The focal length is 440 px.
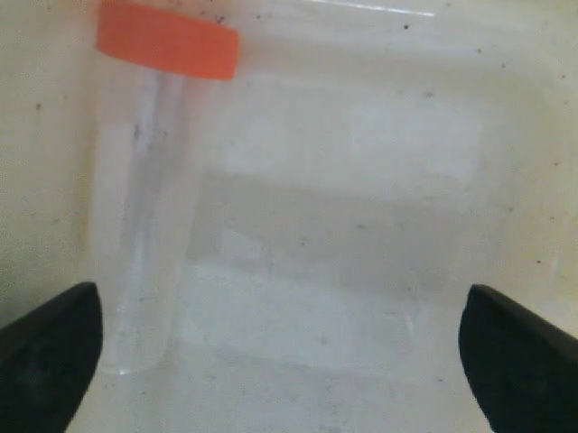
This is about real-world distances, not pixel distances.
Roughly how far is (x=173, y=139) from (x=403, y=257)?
3.10 inches

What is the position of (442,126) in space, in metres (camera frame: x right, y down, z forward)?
(0.044, -0.020, 0.128)

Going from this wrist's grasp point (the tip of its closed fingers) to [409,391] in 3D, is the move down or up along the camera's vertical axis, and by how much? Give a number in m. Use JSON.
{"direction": "down", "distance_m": 0.033}

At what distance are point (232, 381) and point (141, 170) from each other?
78 millimetres

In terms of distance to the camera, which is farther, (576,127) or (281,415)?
(281,415)

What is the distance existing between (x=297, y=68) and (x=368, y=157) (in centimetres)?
3.3

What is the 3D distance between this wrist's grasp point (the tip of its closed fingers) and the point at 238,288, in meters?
0.029

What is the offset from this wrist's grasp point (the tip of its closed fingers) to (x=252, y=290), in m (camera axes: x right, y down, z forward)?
(-0.011, -0.001, 0.025)

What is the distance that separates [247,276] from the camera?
14.4 cm

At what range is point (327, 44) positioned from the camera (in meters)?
0.124

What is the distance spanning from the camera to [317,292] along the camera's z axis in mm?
144

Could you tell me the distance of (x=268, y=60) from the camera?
4.95 inches

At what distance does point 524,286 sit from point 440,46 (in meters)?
0.077

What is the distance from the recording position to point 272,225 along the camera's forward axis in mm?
139

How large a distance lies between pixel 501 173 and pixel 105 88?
0.116 m

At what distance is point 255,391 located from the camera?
0.507 ft

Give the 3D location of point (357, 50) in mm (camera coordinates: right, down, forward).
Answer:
(19, -41, 124)

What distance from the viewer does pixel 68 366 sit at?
0.274 feet

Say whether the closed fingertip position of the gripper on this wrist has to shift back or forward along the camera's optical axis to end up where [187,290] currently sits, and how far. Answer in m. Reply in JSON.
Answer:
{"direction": "forward", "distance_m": 0.026}

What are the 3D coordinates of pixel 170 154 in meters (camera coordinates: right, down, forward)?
(-0.035, -0.013, 0.134)

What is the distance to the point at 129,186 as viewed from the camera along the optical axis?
0.135 meters

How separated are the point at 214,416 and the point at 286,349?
3.7cm

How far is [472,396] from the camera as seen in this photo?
9.5 centimetres

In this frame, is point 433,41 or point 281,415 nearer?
point 433,41
